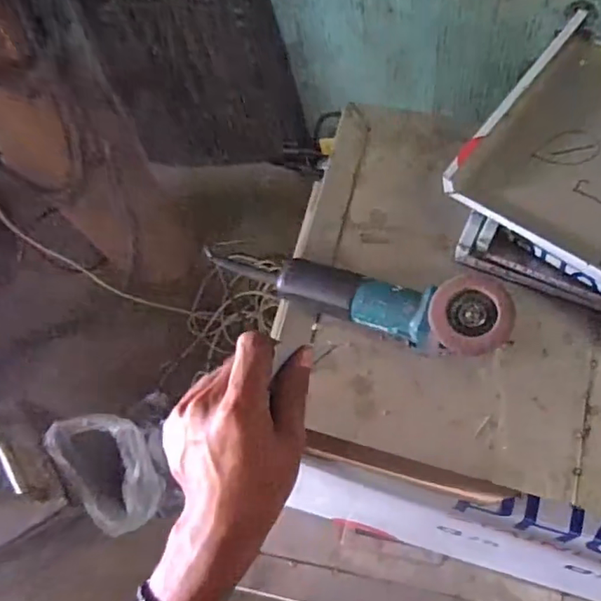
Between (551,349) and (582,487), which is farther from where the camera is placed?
(551,349)

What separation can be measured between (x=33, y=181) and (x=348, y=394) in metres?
0.979

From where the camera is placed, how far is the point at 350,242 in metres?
0.741

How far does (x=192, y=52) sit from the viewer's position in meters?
1.590

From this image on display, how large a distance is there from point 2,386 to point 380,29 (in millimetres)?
1425

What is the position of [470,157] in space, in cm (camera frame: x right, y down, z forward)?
(21.6, -17.2, 68.2)

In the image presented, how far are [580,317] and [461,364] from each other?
160 mm

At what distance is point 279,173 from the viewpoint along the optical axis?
66.86 inches

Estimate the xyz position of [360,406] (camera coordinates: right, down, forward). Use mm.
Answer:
(77, 133, 644)

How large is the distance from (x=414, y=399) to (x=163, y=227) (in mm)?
1060

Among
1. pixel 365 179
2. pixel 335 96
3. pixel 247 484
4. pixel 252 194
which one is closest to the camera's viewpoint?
pixel 247 484

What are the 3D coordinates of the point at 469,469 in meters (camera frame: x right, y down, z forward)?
(0.199, 0.199, 0.586)

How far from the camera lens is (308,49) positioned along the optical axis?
145.8 cm

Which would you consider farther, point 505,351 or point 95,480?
point 95,480

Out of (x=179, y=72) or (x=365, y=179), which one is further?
(x=179, y=72)

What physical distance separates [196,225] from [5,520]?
85.1 centimetres

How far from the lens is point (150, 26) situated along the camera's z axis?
1557mm

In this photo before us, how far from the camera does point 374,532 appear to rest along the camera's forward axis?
583 mm

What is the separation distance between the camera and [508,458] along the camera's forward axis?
1.921 ft

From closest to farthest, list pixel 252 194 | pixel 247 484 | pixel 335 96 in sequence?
pixel 247 484
pixel 335 96
pixel 252 194

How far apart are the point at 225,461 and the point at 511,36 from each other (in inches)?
46.50

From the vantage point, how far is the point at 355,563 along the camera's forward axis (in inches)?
22.44

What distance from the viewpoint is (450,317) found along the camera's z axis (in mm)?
579
